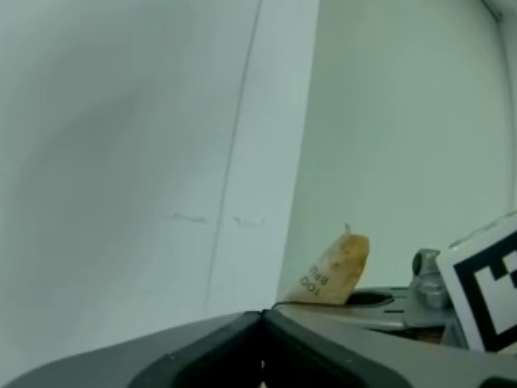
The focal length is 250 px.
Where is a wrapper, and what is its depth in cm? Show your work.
Location: (331, 267)
Endpoints: (309, 303), (369, 240)
Size in pixels = √((369 − 309)² + (303 − 240)²) = 87 px
True size ≈ 5.8 cm
Distance from the camera = focal length × true size / size in pixels = 250 × 5.8 / 87 = 16.7 cm
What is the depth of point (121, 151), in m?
0.249
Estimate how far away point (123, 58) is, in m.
0.243
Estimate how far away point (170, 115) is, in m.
0.267
